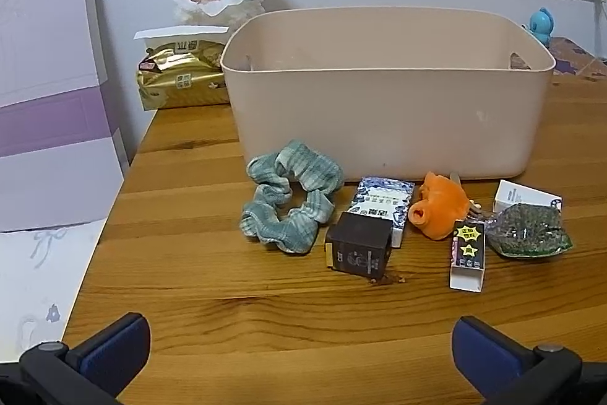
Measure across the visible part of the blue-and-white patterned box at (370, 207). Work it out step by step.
True size ≈ 4.7 cm
Endpoints: (350, 203), (407, 216)
Size in the image = √((407 − 350)² + (216 − 203)²) = 58 px
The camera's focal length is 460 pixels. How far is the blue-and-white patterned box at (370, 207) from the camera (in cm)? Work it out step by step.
Depth = focal length × true size / size in the image = 460 × 4.7 / 58 = 37.3 cm
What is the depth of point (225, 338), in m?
0.305
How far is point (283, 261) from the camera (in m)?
0.359
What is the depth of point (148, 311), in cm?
32.8
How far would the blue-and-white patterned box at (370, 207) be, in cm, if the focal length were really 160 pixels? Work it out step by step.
Depth = focal length × true size / size in the image = 160 × 4.7 / 58 = 13.0 cm
